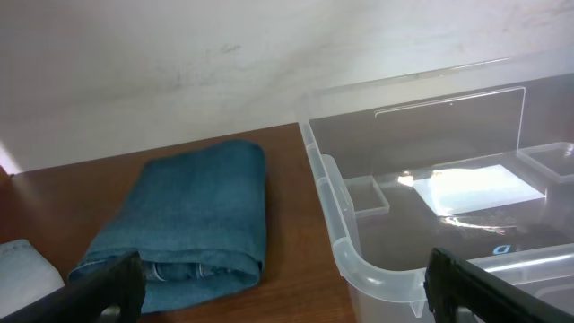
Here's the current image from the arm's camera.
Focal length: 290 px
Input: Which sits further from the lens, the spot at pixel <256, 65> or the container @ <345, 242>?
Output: The spot at pixel <256, 65>.
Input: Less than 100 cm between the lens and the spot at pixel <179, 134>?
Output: Yes.
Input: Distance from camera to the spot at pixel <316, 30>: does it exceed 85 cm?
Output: No.
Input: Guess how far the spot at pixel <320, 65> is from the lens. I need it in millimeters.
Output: About 578 mm.
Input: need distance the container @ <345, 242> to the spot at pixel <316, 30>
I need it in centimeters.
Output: About 49.2 cm.
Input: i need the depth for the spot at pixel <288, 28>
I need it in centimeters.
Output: About 53.9 cm.
